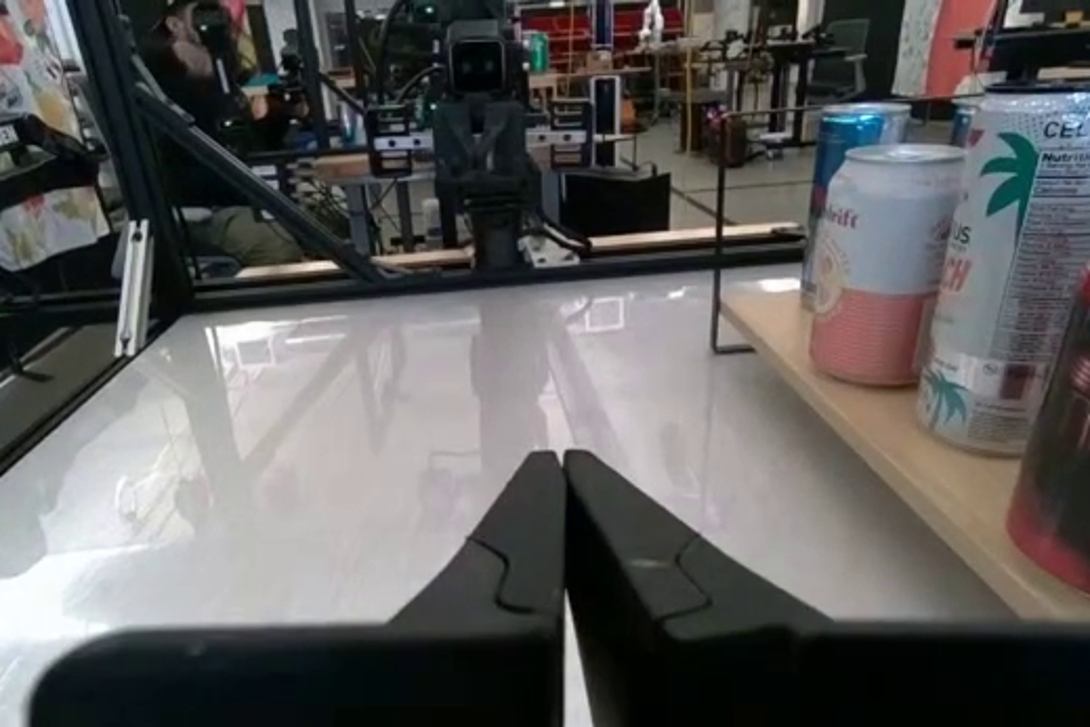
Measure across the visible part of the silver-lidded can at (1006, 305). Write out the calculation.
True size ~ 15.3 cm
Opposite edges: (962, 447), (1078, 80)
Size in pixels = sqrt((1078 - 962)**2 + (447 - 80)**2) = 385 px
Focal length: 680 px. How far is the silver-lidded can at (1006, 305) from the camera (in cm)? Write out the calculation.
Distance from the camera = focal length * true size / size in pixels = 680 * 15.3 / 385 = 27.0 cm
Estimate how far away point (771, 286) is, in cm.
51.2
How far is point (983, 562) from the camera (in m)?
0.249
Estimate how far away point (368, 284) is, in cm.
72.3
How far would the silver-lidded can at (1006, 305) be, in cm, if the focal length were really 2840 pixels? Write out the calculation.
Distance from the camera = focal length * true size / size in pixels = 2840 * 15.3 / 385 = 112.9 cm
